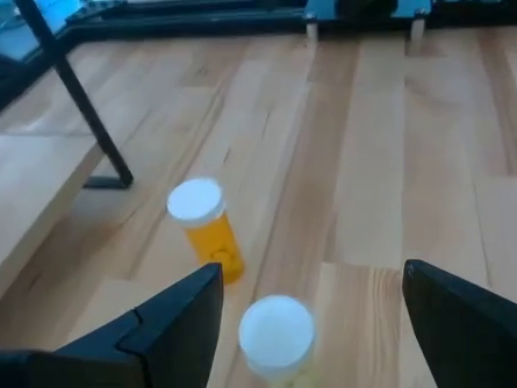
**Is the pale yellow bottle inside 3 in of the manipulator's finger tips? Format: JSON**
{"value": true}

